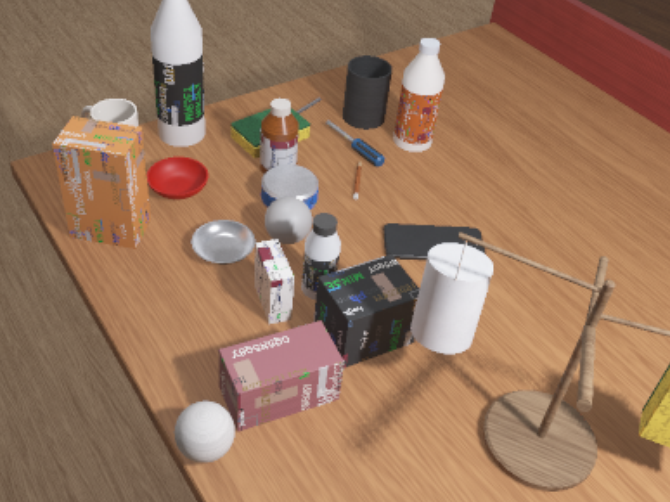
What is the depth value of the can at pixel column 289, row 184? roughly 115.4 centimetres
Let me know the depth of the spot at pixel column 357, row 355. roughly 95.9 centimetres
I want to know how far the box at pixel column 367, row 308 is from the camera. roughly 91.8 centimetres
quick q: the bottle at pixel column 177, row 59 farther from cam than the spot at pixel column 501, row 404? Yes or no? yes
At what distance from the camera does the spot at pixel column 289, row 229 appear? roughly 106.9 centimetres
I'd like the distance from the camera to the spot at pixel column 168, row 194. roughly 112.9 centimetres
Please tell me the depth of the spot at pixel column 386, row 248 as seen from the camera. roughly 111.2 centimetres
